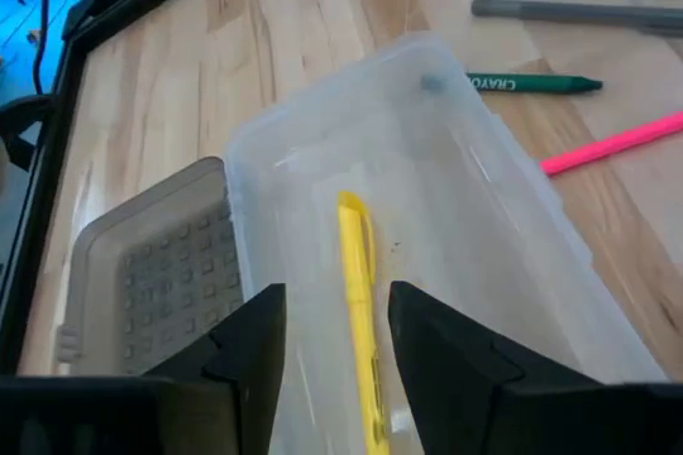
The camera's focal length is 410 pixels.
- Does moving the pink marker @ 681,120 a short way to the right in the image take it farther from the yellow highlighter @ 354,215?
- Yes.
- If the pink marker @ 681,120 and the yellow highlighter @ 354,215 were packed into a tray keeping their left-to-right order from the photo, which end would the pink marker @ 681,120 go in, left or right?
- Right.
